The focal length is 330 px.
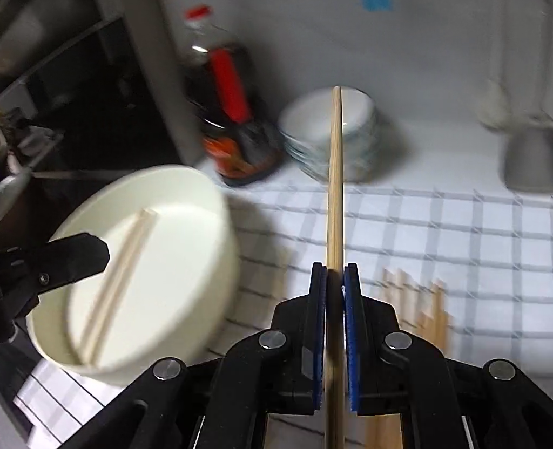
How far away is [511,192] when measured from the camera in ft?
1.002

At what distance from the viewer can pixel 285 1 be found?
36.6 centimetres

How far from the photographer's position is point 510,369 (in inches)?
2.30

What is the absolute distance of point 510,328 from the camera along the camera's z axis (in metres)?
0.234

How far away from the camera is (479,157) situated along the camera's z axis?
0.399 metres

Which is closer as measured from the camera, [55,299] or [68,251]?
[68,251]

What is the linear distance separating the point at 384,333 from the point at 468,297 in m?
0.241

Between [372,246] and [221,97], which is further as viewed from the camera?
[221,97]

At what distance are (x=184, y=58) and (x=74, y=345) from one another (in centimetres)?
38.6

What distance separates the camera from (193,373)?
0.240 feet

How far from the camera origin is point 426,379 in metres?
0.063

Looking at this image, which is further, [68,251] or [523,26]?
[523,26]

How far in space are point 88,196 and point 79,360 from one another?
0.432m

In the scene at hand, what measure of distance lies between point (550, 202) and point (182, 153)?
54.4 cm

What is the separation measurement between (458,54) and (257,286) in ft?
1.208

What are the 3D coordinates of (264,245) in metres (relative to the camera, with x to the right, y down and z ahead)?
(-0.015, 0.025, 0.392)

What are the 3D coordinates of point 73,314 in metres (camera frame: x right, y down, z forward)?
(-0.270, 0.121, 0.368)

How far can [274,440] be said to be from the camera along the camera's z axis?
23.7 cm

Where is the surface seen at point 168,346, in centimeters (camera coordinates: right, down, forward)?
(-9.5, 10.3, 26.1)

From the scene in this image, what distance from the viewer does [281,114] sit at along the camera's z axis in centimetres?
50.3

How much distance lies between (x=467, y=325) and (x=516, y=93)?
0.299 meters

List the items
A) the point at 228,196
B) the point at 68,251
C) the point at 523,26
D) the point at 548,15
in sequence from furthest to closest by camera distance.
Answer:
the point at 228,196 → the point at 523,26 → the point at 548,15 → the point at 68,251

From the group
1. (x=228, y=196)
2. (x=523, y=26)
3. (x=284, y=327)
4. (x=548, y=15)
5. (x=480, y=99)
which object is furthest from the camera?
(x=228, y=196)
